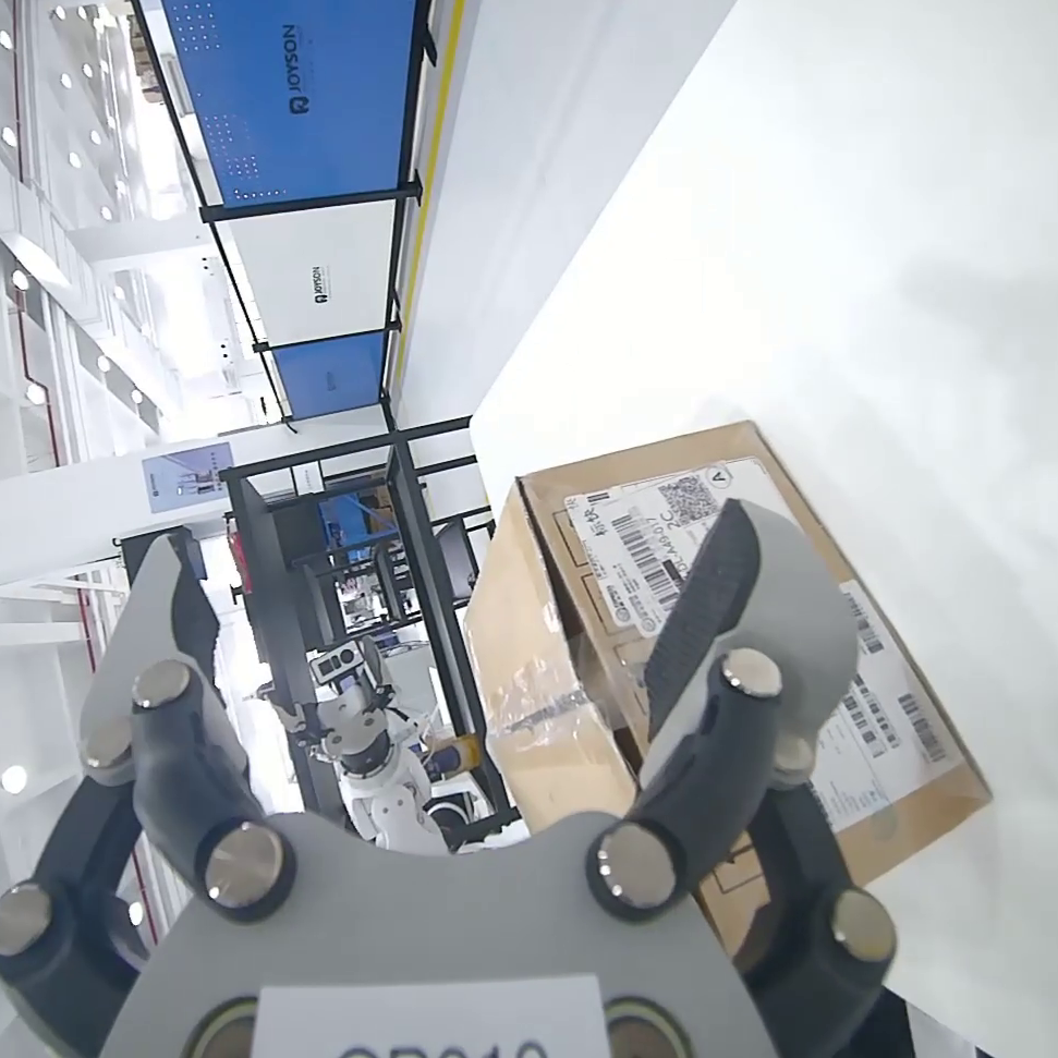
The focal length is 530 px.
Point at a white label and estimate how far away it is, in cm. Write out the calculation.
Pixel: (512, 1017)
Edges: (256, 1017), (604, 1017)
Apparent size = 604 - 256 = 348 px
True size ≈ 3.1 cm
Distance = focal length * true size / apparent size = 530 * 3.1 / 348 = 4.7 cm
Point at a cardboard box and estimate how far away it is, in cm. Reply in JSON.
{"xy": [591, 545], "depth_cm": 28.5}
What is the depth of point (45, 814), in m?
3.908
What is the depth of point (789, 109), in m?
0.249
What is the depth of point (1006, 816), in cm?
23.1
